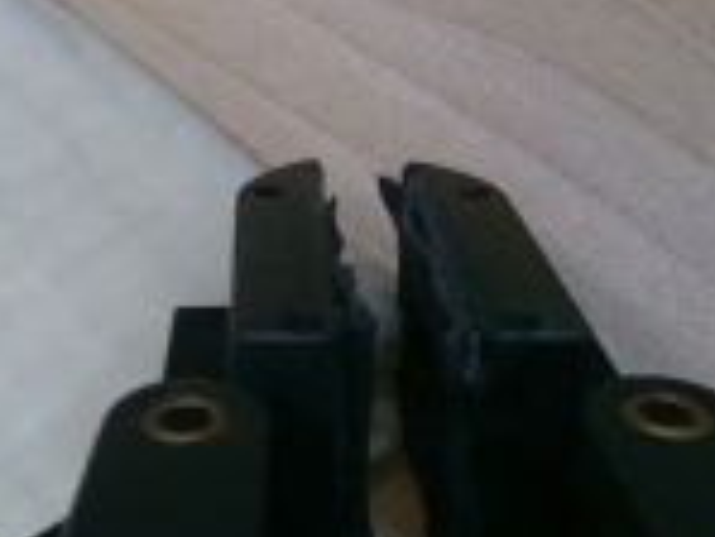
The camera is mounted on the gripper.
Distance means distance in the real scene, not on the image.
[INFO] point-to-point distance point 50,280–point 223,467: 6 centimetres
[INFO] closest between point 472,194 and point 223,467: point 223,467
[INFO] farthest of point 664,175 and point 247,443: point 664,175
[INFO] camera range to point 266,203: 9 centimetres
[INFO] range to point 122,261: 12 centimetres
